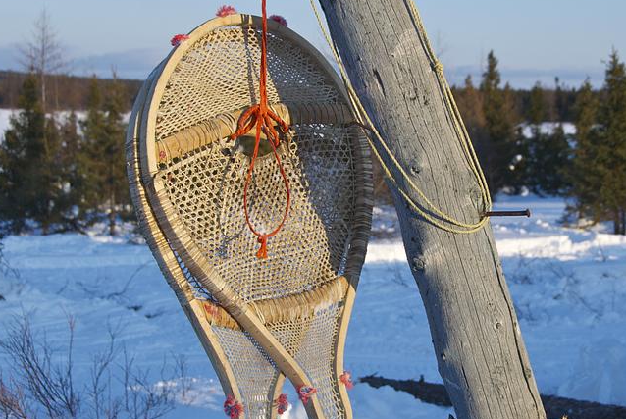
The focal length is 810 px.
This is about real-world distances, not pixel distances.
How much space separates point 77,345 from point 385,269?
15.2 ft

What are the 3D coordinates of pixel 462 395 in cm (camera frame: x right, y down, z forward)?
(46, 57, 246)

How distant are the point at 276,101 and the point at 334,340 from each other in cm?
90

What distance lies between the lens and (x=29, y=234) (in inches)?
799

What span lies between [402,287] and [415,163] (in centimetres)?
851

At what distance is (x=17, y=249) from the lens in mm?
15559

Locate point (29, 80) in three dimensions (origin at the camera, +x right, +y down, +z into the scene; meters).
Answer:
(-7.24, -3.30, 21.43)

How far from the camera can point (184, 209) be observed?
2.69 metres

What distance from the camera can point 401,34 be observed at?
7.85 ft

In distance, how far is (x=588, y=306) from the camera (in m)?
8.93

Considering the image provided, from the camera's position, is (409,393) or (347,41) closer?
(347,41)

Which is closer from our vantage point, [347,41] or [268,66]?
[347,41]

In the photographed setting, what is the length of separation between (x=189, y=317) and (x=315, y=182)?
2.21ft

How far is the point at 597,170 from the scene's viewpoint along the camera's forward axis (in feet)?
56.6

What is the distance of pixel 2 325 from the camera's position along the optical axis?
34.2ft

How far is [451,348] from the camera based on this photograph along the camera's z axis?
2.44 meters

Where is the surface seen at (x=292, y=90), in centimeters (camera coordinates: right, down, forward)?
(-7, -42, 289)

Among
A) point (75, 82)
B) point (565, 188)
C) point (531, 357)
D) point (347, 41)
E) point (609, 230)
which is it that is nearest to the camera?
point (347, 41)

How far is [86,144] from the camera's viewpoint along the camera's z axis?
21.3 metres

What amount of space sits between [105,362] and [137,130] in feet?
14.4

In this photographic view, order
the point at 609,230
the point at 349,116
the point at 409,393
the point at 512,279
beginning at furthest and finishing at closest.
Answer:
the point at 609,230 → the point at 512,279 → the point at 409,393 → the point at 349,116

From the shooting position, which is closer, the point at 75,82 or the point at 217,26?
the point at 217,26

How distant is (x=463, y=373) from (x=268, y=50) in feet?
4.27
